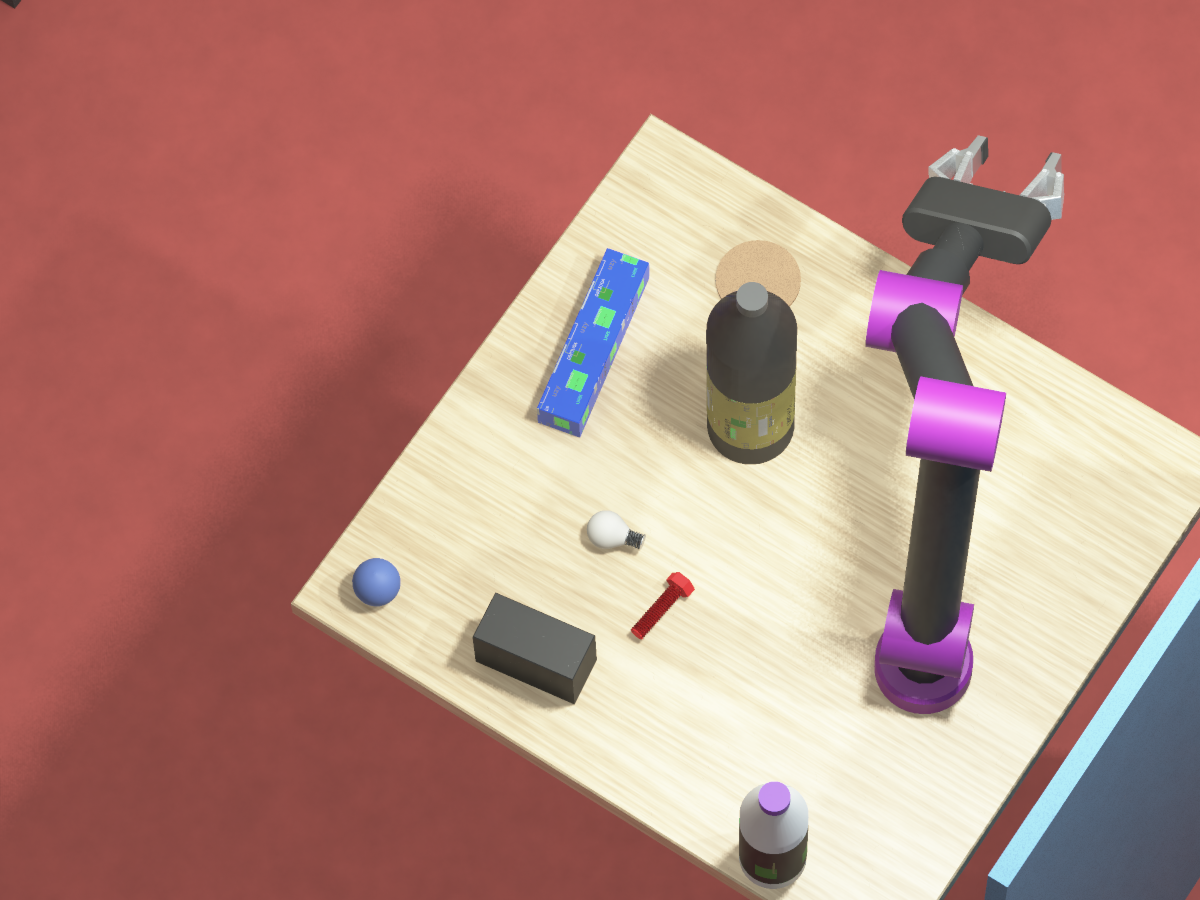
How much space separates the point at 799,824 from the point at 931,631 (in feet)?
0.75

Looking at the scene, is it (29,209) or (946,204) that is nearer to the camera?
(946,204)

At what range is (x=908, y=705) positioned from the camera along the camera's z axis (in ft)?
16.59

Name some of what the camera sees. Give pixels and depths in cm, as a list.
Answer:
- box (593,342): 519.4 cm
- bolt (663,603): 510.5 cm

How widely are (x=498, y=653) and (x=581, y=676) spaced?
8.4 centimetres

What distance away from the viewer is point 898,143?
6.29m

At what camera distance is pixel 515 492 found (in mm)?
5174

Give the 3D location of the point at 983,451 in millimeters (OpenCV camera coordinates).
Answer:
(347, 1, 4682)

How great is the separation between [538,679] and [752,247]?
20.56 inches

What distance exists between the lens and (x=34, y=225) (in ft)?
20.57

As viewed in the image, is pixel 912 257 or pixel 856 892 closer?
pixel 856 892

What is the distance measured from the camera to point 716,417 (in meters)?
5.11

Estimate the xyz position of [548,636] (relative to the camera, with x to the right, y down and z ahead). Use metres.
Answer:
(-0.050, 0.182, 5.039)

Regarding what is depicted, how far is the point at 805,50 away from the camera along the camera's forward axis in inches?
249.53

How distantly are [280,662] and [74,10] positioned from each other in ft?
2.96

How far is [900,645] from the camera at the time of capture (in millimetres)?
4970

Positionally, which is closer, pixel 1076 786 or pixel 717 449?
pixel 1076 786

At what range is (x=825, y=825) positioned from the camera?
503.2 cm
